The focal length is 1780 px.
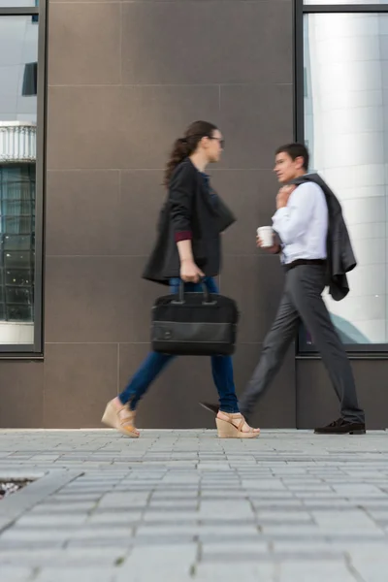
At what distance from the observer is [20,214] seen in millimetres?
13812

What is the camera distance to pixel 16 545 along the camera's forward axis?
14.7 feet

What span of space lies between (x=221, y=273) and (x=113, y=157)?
1.18m

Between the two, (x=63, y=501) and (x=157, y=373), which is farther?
(x=157, y=373)

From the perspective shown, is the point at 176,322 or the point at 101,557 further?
the point at 176,322

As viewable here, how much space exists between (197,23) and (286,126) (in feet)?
3.38

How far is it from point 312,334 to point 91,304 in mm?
2047

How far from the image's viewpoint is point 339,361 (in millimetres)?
11398

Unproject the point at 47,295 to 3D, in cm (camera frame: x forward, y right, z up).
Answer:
(1296, -107, -3)

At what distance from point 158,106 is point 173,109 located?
110 millimetres

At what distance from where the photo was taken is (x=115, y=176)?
13094 mm

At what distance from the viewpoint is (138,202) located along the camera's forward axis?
42.8ft

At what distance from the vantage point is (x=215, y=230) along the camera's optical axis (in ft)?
35.3

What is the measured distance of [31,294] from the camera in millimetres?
13562

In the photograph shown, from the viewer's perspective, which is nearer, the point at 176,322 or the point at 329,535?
the point at 329,535

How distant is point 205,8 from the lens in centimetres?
1327

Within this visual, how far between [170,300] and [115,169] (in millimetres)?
3169

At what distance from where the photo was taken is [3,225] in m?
14.0

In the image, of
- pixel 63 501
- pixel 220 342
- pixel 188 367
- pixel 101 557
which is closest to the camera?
pixel 101 557

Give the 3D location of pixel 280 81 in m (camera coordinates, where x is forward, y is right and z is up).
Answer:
(13.15, 0.64, 1.54)

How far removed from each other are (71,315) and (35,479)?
19.7 feet

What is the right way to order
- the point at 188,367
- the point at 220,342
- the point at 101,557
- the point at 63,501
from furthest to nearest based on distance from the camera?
the point at 188,367
the point at 220,342
the point at 63,501
the point at 101,557

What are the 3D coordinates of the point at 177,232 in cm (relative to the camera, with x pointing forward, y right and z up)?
(1037, -9, 34)
